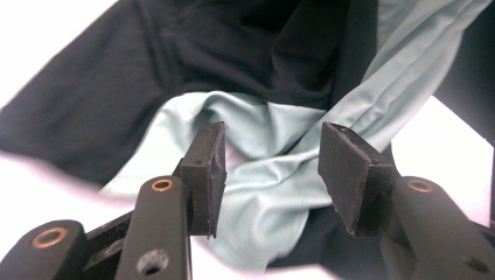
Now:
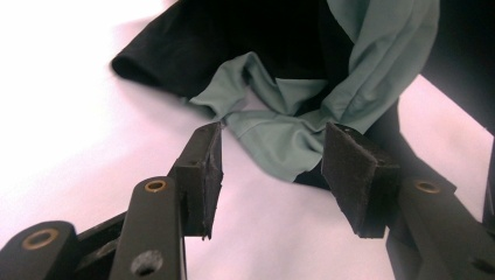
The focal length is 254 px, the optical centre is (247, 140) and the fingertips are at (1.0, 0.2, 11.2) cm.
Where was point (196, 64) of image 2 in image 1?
[121, 116]
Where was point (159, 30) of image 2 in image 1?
[67, 68]
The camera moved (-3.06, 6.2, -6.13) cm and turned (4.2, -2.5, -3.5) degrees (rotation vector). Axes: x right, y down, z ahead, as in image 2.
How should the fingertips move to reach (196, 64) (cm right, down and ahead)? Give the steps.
In image 1: (121, 116)
Lens distortion: small
Corrected for the turn = (121, 116) rotated by (-4.2, 2.5, 3.5) degrees = (136, 128)
Parallax in y = 128 − 64 = 64 px
Pixels from centre = 128 − 140 = -12 px
Depth = (focal length × move down − pixels from centre × move ahead) ÷ parallax = (254 × 6.2 − (-12) × (-6.13)) ÷ 64 = (1574.8 − 73.56) ÷ 64 = 1501.24 ÷ 64 = 23.5 cm
Right of the camera = (x − centre x) × depth ÷ focal length = (196 − 247) × 23.5 ÷ 254 = -4.7 cm
Down from the camera = (y − centre y) × depth ÷ focal length = (64 − 140) × 23.5 ÷ 254 = -7.0 cm
From the fingertips = (right, down, depth) − fingertips = (-4.7, -7.0, 23.5) − (1.0, 0.2, 11.2) = (-5.7, -7.2, 12.3) cm
If I closed now, would that point be between the fingertips? no
